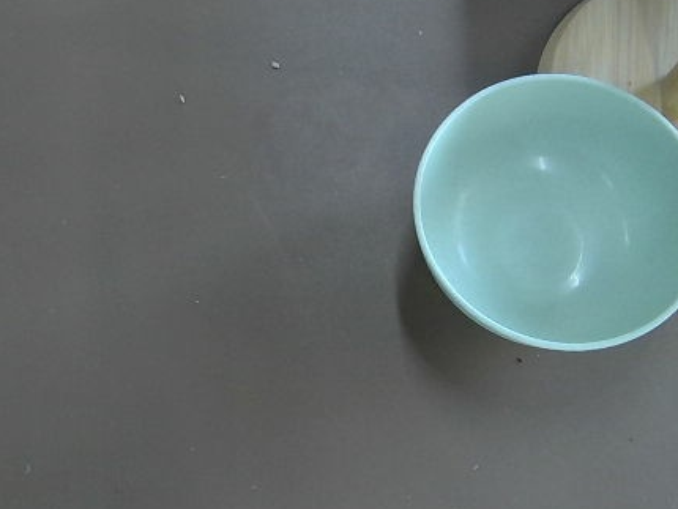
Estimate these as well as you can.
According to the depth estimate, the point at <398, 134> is 41.2 centimetres from the camera.
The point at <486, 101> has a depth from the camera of 35.7 centimetres.
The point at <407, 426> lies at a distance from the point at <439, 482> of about 3.1 centimetres.
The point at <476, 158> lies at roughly 37.7 centimetres from the camera.
